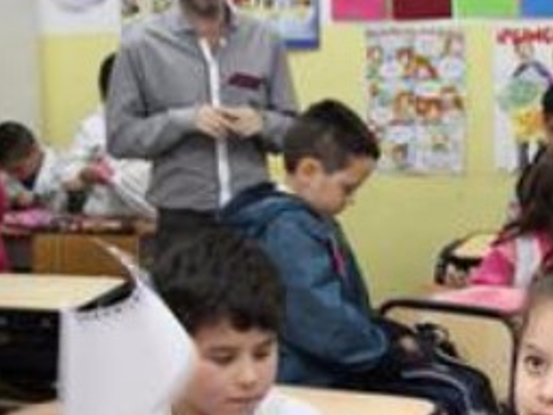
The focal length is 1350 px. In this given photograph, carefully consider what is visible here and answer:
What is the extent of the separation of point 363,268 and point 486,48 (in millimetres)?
1015

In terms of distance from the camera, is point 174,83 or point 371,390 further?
point 174,83

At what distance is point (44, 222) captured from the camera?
16.5 feet

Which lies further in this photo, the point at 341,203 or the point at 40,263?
the point at 40,263

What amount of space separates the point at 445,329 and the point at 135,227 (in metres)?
1.82

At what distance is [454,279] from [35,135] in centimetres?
224

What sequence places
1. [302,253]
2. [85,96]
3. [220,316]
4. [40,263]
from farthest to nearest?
[85,96], [40,263], [302,253], [220,316]

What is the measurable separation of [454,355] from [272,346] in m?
1.45

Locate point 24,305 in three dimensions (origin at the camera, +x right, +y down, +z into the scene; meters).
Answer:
(-0.70, 0.27, 3.76)

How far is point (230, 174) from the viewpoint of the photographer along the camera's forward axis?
3.69 metres

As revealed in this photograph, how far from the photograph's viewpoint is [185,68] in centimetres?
370

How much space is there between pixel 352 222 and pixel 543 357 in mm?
3784

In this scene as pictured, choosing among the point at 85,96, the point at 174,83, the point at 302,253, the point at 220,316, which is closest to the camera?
the point at 220,316

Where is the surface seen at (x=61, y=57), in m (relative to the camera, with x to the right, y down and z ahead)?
(-0.92, -0.64, 5.83)

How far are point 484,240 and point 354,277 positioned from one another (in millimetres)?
1644

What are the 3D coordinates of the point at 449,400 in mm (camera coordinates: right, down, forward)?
(394, 438, 3042)

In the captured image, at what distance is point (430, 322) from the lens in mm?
3311

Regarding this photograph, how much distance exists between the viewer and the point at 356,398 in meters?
2.65

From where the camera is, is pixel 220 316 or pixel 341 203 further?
pixel 341 203

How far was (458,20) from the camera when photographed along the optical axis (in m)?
5.08

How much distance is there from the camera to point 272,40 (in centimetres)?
377

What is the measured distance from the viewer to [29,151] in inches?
209

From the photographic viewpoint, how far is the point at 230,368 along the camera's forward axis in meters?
1.83
